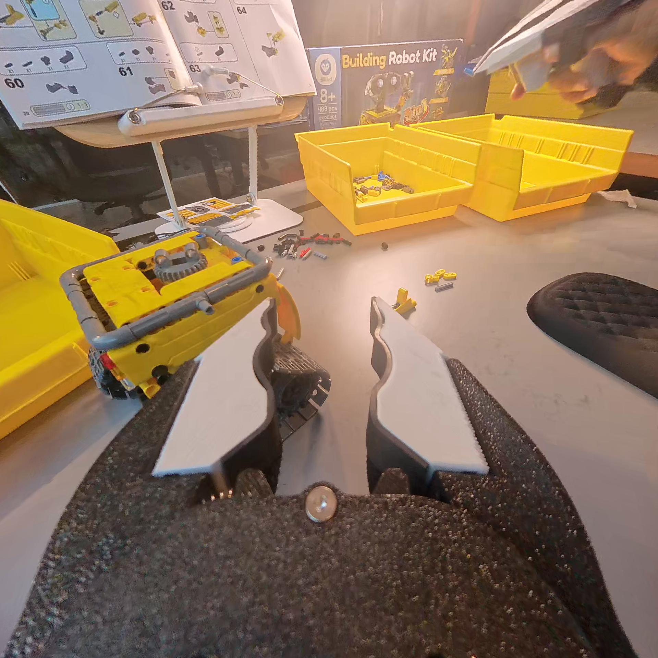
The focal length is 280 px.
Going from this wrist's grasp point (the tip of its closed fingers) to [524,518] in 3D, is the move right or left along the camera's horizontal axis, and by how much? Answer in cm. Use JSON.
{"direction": "right", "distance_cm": 3.8}

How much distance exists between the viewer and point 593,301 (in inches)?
10.40

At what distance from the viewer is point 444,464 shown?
6.3 cm

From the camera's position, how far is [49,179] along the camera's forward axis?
8.622ft

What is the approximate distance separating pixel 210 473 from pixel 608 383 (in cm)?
29.7

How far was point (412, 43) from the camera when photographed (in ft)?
1.777

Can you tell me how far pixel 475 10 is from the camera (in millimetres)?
552

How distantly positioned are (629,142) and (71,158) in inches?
96.44

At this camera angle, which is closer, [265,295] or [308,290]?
[265,295]

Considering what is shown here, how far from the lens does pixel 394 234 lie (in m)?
0.434

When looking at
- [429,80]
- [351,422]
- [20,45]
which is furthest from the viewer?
[429,80]

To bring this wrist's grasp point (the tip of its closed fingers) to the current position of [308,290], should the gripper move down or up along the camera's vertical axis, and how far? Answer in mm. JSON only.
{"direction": "up", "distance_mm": 33}

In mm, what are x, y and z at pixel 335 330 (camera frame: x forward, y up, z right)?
(282, -2, 6)

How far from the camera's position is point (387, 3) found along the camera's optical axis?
0.531m

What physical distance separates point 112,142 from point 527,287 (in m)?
0.498

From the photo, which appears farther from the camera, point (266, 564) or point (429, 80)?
point (429, 80)

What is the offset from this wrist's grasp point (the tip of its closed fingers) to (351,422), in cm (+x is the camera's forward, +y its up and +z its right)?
(5.6, -8.5, 1.7)

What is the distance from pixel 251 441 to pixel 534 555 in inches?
2.34

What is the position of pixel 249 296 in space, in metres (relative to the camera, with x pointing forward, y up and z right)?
(0.158, 0.018, -0.045)

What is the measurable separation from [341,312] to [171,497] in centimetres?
25.7

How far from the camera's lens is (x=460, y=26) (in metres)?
0.562

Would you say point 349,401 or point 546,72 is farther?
point 546,72

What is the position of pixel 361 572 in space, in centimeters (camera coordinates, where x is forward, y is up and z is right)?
(4.4, -3.9, 0.5)

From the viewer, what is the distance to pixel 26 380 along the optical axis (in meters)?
0.197

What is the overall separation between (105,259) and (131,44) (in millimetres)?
291

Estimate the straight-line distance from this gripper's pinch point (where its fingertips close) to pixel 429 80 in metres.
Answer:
0.706

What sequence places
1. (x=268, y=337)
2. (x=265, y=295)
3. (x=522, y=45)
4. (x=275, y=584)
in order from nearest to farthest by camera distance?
1. (x=275, y=584)
2. (x=268, y=337)
3. (x=265, y=295)
4. (x=522, y=45)
